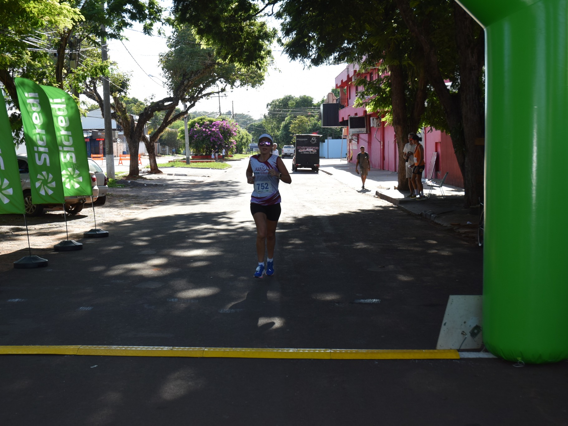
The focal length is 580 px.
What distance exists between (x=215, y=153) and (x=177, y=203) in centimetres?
4271

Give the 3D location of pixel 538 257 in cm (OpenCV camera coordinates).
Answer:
(179, 31, 414)

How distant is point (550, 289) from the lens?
414 cm

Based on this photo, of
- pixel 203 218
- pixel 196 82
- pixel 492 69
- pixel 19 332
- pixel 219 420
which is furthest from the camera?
pixel 196 82

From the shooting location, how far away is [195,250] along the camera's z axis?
943cm

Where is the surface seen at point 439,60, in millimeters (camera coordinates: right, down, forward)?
(4633, -4523, 17414)

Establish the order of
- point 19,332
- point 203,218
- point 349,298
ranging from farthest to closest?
point 203,218, point 349,298, point 19,332

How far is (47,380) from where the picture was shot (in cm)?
411

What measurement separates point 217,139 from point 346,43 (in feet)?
137

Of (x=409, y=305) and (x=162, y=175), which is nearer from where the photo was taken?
(x=409, y=305)

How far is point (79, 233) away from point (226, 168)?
3287 cm

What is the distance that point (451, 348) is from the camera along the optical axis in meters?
4.70

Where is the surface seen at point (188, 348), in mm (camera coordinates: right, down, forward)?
(-774, 1102, 4732)

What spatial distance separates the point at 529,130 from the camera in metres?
4.10

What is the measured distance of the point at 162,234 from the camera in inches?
449

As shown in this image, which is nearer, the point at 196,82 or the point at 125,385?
the point at 125,385

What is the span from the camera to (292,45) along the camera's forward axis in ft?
56.4

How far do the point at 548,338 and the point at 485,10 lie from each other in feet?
7.93

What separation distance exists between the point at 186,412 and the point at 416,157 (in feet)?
49.1

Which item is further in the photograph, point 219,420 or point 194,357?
point 194,357

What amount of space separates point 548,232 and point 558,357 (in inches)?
36.6

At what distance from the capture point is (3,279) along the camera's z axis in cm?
742

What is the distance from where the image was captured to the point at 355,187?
80.4 ft
